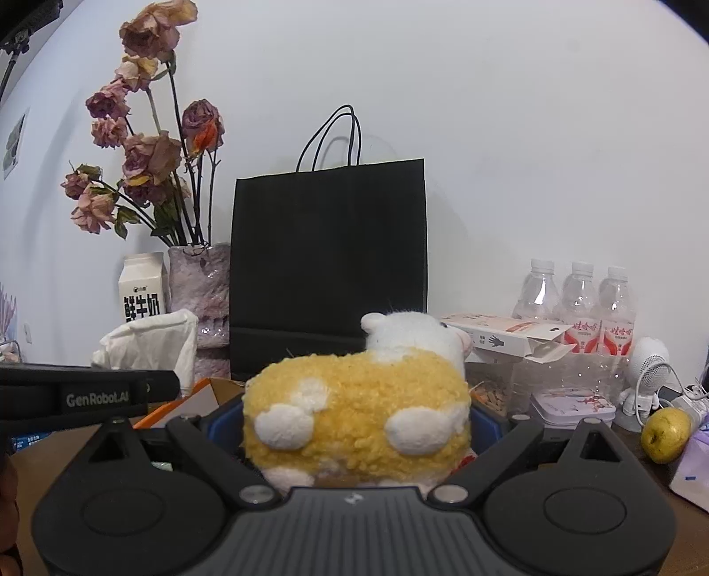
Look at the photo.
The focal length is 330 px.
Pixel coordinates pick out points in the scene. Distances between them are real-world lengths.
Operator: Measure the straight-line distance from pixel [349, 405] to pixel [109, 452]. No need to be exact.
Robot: Roughly 77 mm in a straight line.
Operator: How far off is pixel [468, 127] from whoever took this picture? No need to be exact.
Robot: Close to 395 mm.
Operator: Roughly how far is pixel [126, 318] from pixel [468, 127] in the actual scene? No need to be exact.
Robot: approx 572 mm
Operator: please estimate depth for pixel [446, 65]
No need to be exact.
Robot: Pixel [446, 65] sits about 379 mm away.
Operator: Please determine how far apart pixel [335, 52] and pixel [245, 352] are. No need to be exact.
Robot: I'd say 503 mm.
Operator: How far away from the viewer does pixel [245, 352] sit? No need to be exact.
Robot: Approximately 418 mm.
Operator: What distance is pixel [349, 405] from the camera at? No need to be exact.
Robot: 106 mm from the camera.
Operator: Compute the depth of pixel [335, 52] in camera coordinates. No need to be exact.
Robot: It's roughly 416 mm from the lens.
